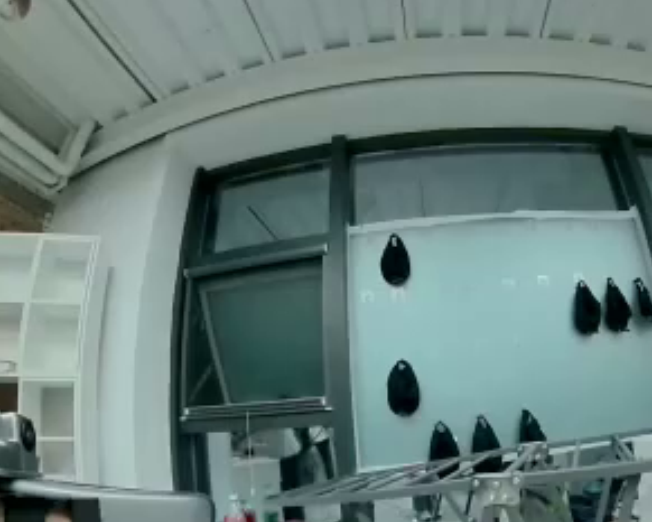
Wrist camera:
Is point [312, 209] less than 4 m out from the lens?
Yes.
How far is point [142, 202] from me, looking through this camera?
Around 2.03 m.
depth of point [451, 269]
Around 1.63 m.
Now determine: point [180, 131] or point [339, 77], which is farther from the camera?
Point [180, 131].
How far from the camera would you say point [323, 442] is?
Around 1.61 m.
Point [449, 442] is how far from the camera?
Around 1.25 m.
distance from point [180, 131] to point [339, 77]?
Around 1.00 m.
